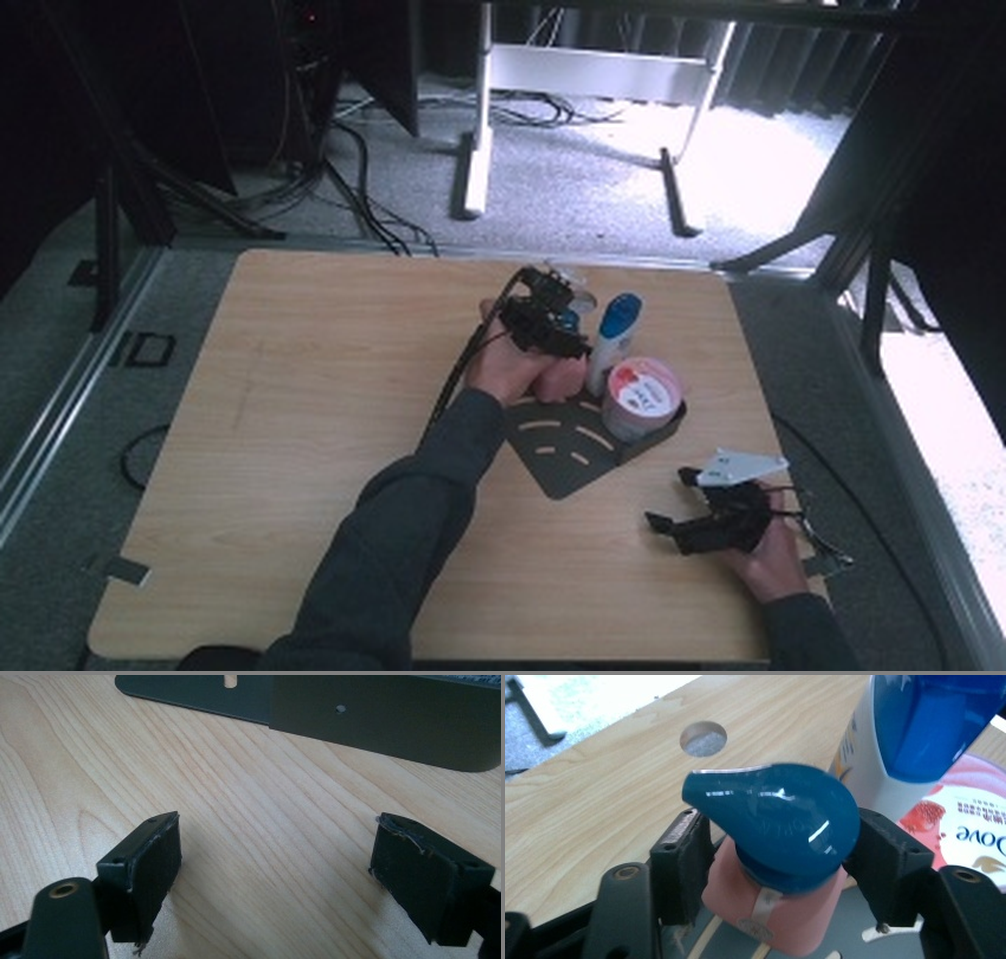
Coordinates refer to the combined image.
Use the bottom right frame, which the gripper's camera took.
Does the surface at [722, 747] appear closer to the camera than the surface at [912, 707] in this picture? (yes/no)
No.
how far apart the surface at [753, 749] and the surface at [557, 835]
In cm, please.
19.9
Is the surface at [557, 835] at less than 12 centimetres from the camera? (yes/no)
No.
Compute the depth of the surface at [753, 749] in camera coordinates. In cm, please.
26.6
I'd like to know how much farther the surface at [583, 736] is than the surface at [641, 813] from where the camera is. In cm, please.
83.4
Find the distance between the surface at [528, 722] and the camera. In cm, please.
110.2
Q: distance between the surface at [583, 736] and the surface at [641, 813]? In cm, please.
109.1
